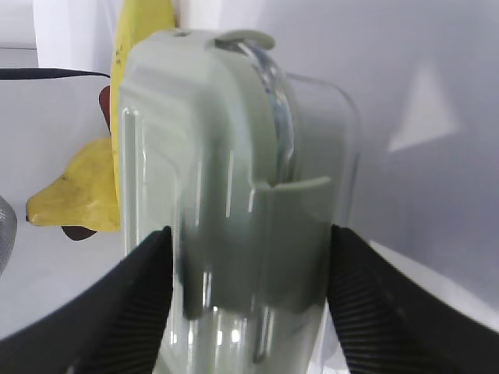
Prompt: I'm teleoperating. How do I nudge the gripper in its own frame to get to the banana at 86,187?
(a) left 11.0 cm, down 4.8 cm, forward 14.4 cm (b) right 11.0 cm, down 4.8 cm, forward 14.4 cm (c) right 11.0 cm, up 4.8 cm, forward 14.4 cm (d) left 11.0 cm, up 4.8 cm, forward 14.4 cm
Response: a

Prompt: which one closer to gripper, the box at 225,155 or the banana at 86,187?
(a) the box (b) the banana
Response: a

